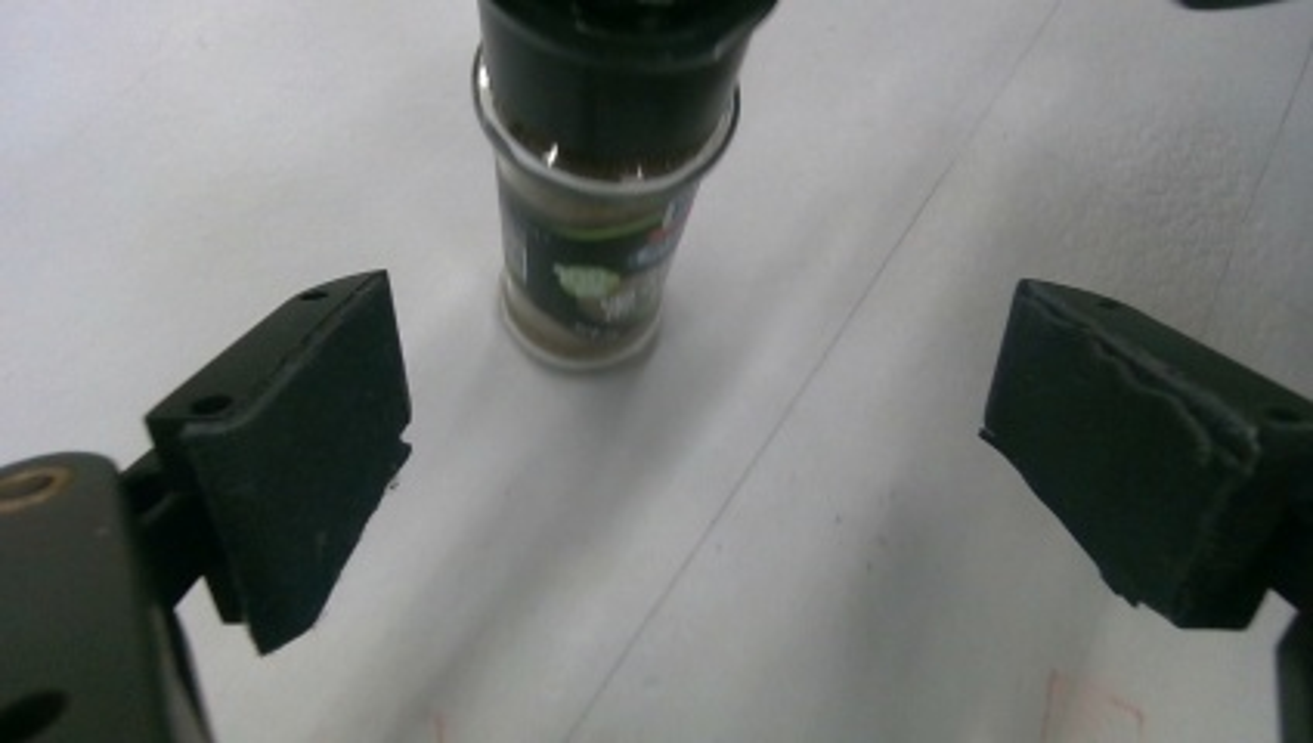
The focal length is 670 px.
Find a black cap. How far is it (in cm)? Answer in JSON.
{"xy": [614, 69], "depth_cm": 8.3}
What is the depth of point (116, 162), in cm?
17.3
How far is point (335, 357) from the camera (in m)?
0.07
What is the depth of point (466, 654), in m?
0.14
